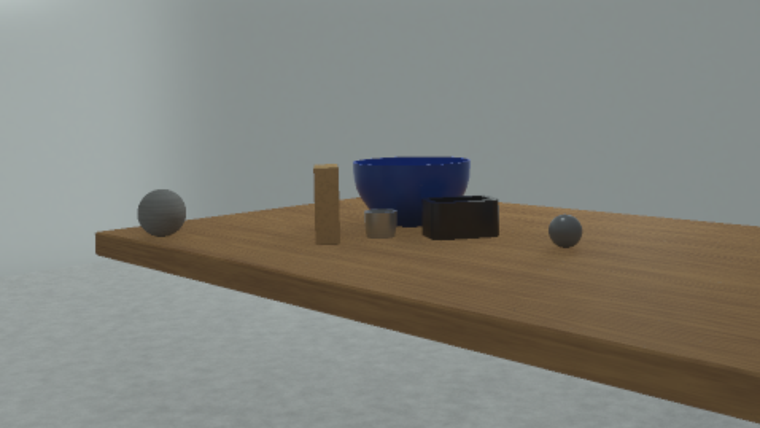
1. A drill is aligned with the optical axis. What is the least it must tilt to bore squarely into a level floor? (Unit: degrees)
82
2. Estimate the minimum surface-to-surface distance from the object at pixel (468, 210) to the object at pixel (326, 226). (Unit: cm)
10
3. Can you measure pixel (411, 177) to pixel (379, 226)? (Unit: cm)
8
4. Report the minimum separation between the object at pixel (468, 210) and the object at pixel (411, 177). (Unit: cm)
1
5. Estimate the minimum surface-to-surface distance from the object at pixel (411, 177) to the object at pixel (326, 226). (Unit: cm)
6
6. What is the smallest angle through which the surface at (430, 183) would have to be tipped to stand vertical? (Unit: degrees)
10
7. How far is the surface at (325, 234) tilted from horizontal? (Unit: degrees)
90
